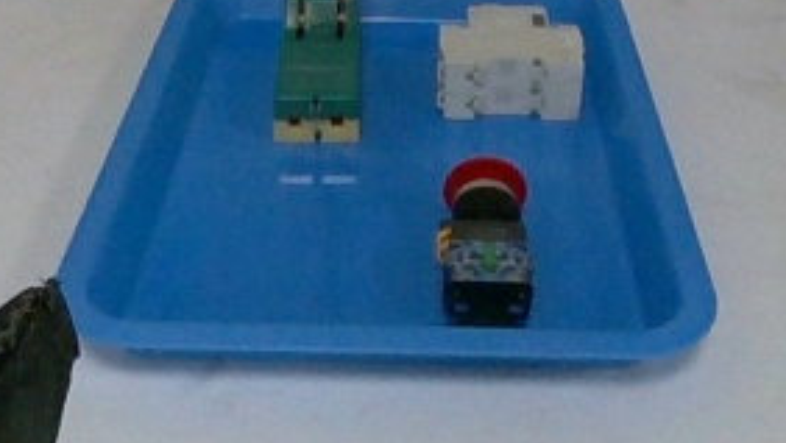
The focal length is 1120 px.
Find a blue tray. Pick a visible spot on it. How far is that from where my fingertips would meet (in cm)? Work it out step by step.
Where the fingertips would meet: pixel (503, 298), depth ≈ 10.2 cm
Blue tray: pixel (229, 243), depth ≈ 51.5 cm
Forward = object depth - fingertip depth = 51.5 - 10.2 = 41.3 cm
Right of the fingertips ≈ -9.0 cm
Down from the fingertips ≈ 6.2 cm
Straight-line distance = √(forward² + right² + down²) = √(41.3² + (-9.0)² + 6.2²) = 42.7 cm
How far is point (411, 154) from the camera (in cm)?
57.5
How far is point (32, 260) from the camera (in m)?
0.504
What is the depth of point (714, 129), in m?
0.603
